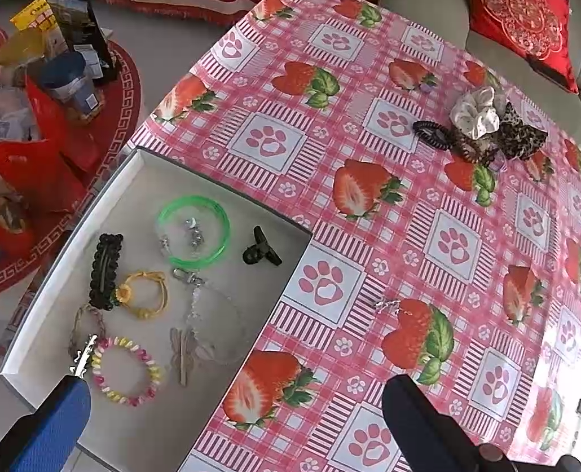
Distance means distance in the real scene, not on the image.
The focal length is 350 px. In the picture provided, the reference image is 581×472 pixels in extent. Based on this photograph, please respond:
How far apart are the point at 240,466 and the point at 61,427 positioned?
0.267 m

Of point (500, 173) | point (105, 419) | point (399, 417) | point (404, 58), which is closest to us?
point (399, 417)

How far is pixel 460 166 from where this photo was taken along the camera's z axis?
440 millimetres

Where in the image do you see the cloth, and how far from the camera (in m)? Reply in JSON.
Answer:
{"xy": [357, 93], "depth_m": 0.457}

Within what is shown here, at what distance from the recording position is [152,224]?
34.6cm

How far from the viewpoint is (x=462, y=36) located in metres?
0.747

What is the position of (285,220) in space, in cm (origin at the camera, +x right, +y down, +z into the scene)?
(-0.5, -1.5, 34.0)

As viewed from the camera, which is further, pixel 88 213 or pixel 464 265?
pixel 464 265

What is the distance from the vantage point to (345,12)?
532 mm

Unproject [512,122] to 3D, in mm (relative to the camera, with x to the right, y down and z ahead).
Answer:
(354, -187, 445)

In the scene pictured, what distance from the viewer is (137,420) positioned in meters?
0.276

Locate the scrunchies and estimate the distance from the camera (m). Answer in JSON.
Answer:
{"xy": [484, 130], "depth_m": 0.450}

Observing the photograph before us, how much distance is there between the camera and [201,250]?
343 millimetres

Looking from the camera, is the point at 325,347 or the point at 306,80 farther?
the point at 306,80

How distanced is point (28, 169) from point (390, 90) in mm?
555

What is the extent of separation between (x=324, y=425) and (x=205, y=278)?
191mm

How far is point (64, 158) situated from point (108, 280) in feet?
0.974

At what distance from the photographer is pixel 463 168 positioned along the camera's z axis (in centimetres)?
43.9

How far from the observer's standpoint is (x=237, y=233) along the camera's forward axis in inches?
13.94
